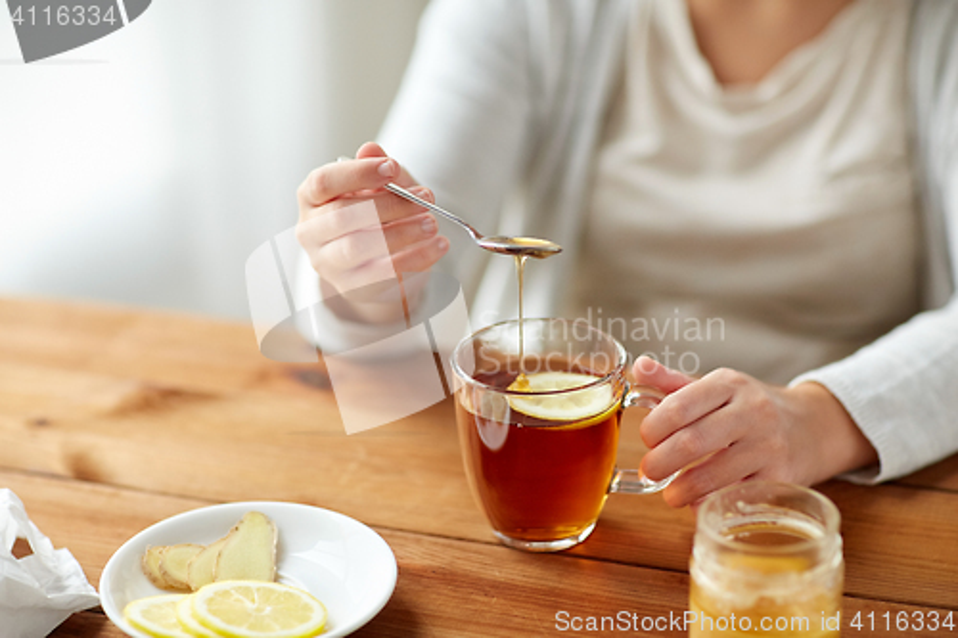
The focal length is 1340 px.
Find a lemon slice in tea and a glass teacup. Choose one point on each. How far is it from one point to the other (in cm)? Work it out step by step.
Lemon slice in tea: pixel (562, 401), depth ≈ 63.9 cm
Glass teacup: pixel (545, 428), depth ≈ 63.6 cm
Gap in the image plane ≈ 1.5 cm
Depth gap = 63.9 − 63.6 = 0.3 cm
Distance = √(gap in the image plane² + depth gap²) = √(1.5² + 0.3²) = 1.5 cm
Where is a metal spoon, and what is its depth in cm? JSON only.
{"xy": [478, 236], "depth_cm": 70.7}
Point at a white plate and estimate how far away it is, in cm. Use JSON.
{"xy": [299, 560], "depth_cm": 65.5}
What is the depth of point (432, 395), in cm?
84.1
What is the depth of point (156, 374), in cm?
87.3
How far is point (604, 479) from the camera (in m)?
0.670
